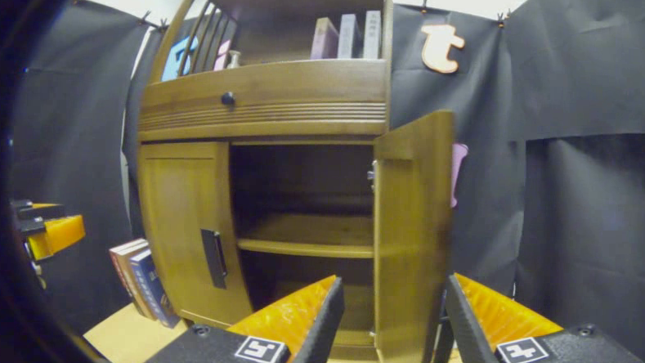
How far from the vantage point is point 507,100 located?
33.53 inches

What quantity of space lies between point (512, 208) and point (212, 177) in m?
1.110

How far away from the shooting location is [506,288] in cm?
89.5

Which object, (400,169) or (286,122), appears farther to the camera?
(286,122)

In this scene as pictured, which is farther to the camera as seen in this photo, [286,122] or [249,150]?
[249,150]

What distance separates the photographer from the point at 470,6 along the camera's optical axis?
859 mm

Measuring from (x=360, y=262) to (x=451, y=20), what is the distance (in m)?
1.229

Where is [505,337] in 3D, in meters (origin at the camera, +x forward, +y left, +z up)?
(0.062, -0.061, -0.068)

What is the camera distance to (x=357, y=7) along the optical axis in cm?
69.1

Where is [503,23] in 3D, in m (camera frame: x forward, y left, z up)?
(0.812, -0.805, 0.899)

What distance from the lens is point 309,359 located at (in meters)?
0.072

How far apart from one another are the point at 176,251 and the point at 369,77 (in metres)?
0.586

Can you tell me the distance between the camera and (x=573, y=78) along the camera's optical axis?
1.399 ft

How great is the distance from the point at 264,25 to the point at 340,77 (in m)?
0.672

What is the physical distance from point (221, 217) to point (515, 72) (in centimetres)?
118.2

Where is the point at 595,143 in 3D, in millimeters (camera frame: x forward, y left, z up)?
(381, -678, 114)

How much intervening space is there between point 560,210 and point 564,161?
0.174m

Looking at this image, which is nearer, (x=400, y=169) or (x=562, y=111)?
(x=400, y=169)

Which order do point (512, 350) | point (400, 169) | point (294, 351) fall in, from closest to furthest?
point (512, 350), point (294, 351), point (400, 169)

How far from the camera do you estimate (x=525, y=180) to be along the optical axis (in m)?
0.870

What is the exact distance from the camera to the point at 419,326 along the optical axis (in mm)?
161

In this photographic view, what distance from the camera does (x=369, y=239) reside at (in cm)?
50.2

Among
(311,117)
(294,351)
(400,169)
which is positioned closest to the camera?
(294,351)
